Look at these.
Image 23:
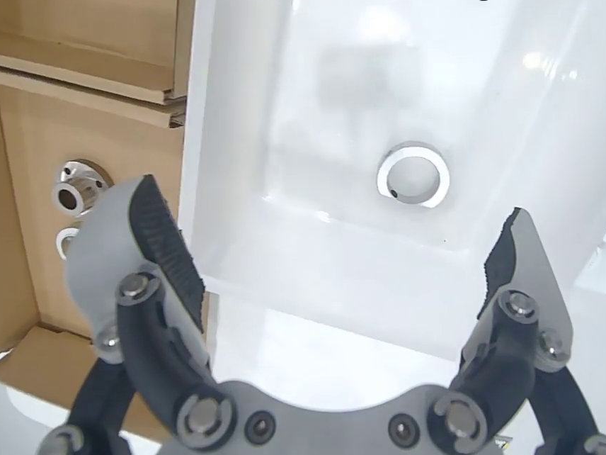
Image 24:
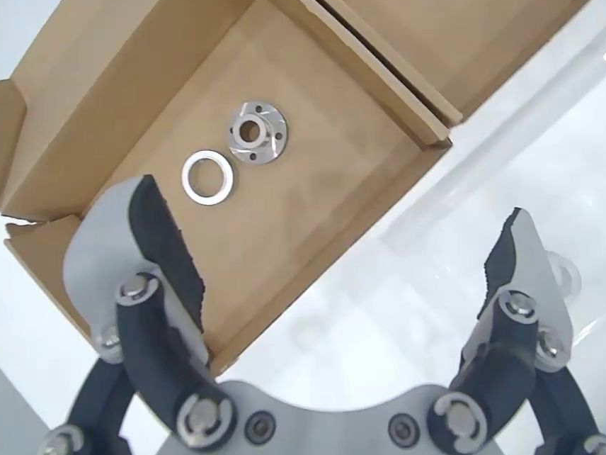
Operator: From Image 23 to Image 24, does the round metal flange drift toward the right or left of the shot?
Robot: Left.
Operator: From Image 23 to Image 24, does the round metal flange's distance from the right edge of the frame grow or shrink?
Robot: Grow.
